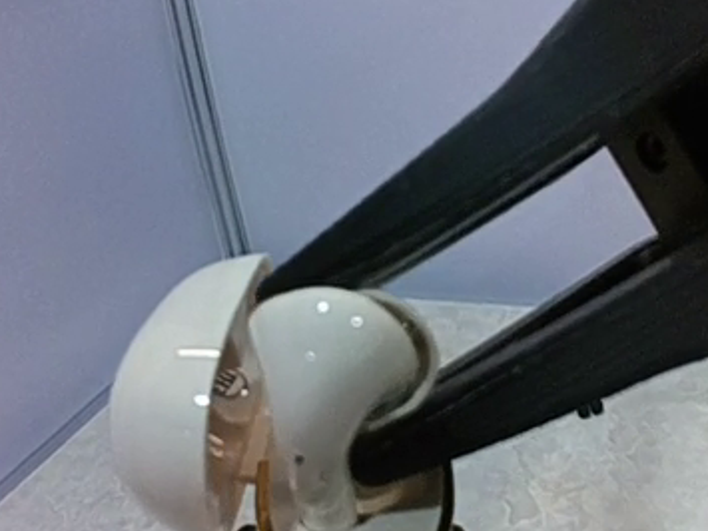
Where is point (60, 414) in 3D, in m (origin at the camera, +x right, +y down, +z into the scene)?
(-0.360, 0.189, 0.774)

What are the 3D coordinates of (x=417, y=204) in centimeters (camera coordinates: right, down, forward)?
(0.6, -0.6, 6.7)

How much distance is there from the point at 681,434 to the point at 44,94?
0.780m

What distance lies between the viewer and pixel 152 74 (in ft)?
2.921

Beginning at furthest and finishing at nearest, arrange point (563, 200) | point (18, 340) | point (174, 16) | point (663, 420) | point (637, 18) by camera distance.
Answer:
point (174, 16)
point (563, 200)
point (18, 340)
point (663, 420)
point (637, 18)

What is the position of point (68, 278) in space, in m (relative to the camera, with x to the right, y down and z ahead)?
(-0.349, 0.020, 0.782)

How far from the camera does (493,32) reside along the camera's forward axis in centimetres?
75.9

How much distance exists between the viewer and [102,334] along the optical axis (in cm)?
83.9

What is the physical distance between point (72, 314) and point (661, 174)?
794 mm

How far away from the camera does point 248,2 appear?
878 mm

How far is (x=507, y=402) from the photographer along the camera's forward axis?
6.5 centimetres

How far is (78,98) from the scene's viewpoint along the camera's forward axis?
0.773 meters

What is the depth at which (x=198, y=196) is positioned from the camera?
3.291 feet

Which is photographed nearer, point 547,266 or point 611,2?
point 611,2

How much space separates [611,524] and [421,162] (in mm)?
542

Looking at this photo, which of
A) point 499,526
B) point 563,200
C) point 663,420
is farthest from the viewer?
point 563,200

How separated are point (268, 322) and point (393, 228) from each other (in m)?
0.016

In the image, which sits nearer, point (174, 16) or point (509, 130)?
point (509, 130)

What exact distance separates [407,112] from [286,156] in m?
0.208

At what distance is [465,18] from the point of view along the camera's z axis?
0.765 metres

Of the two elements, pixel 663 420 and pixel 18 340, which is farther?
pixel 18 340

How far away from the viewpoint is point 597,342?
0.063 metres
